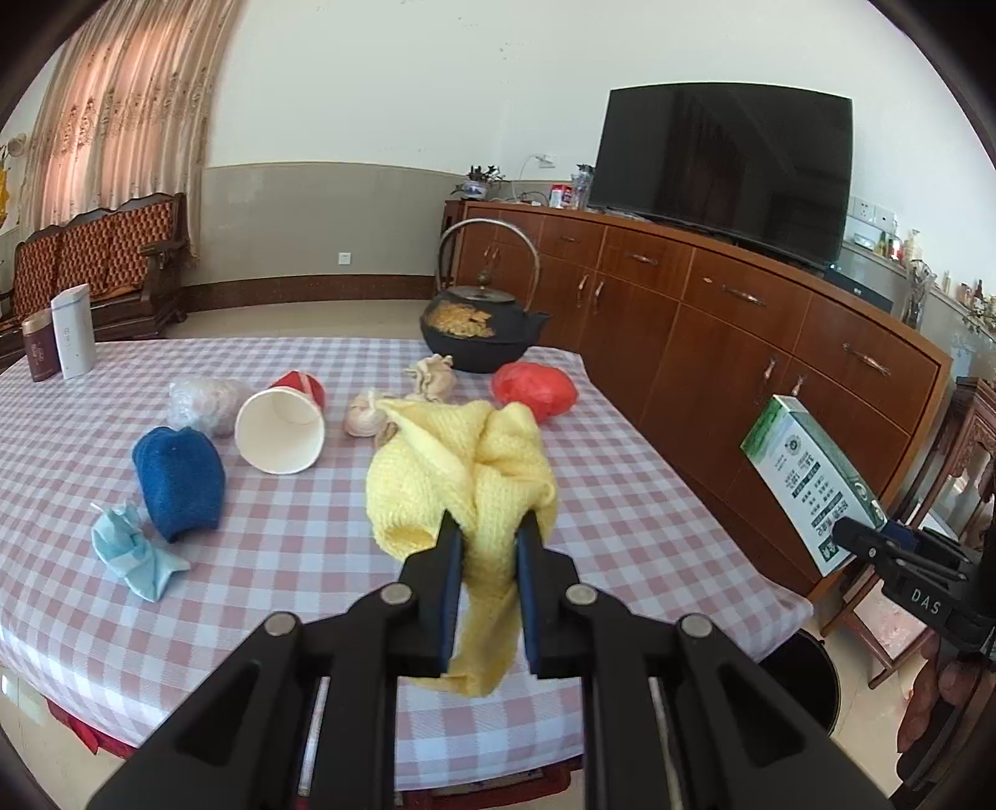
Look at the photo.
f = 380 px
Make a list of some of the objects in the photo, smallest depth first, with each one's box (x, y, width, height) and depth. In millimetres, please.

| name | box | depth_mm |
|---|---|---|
| blue cloth | [132, 427, 93, 115] | 190 |
| white paper cup | [235, 386, 91, 89] | 252 |
| clear plastic bag | [167, 377, 86, 60] | 260 |
| garlic bulb | [343, 388, 47, 49] | 304 |
| red plastic bag | [491, 362, 87, 61] | 349 |
| garlic bulb | [406, 354, 50, 48] | 359 |
| black kettle | [420, 217, 130, 156] | 425 |

